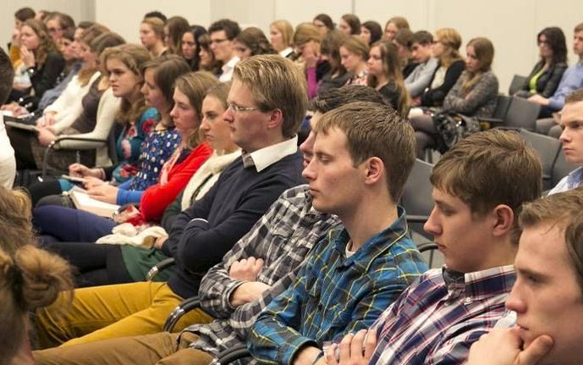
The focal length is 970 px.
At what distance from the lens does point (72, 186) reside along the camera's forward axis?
221 inches

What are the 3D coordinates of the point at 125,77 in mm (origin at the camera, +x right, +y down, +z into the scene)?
(-1023, -647, 6026)

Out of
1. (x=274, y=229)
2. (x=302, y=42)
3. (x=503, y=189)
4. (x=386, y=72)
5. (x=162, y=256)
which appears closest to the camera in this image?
(x=503, y=189)

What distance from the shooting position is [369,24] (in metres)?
11.2

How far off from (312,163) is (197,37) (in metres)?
7.56

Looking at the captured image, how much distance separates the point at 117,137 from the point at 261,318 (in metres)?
4.07

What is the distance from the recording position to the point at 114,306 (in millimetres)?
3621

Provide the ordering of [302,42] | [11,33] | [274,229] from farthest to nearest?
1. [11,33]
2. [302,42]
3. [274,229]

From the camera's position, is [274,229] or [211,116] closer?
[274,229]

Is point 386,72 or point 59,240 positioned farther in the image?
point 386,72

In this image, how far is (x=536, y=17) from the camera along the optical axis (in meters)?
12.8

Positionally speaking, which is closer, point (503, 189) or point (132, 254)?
point (503, 189)

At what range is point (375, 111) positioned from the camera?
108 inches

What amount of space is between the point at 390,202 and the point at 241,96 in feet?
3.70

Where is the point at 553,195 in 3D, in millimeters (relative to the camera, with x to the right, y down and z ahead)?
(471, 23, 1729)

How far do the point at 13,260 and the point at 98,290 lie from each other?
1.86 meters

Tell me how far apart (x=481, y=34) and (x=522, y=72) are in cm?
79

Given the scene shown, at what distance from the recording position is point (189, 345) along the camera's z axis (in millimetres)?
3094

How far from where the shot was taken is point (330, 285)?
2.55 meters

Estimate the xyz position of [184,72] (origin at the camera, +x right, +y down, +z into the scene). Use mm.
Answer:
(-571, -589, 5227)

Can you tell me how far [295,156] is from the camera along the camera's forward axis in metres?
3.59

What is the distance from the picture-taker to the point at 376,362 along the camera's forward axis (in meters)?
2.21

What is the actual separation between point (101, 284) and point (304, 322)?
1.65 metres
